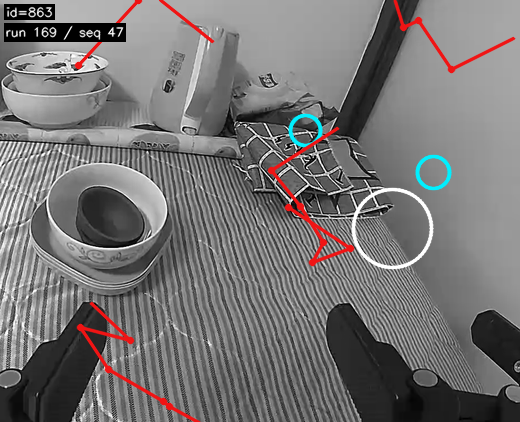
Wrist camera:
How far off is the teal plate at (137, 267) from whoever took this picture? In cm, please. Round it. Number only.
32
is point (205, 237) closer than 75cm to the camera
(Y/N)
Y
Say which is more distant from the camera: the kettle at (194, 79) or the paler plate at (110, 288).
kettle
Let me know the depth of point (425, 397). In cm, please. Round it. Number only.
7
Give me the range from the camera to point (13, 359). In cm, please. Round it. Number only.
23
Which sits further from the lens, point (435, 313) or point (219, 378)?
point (435, 313)
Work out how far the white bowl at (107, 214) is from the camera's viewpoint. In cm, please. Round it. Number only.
33
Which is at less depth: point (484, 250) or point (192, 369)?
point (192, 369)
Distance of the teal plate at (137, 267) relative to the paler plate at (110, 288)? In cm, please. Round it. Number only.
4
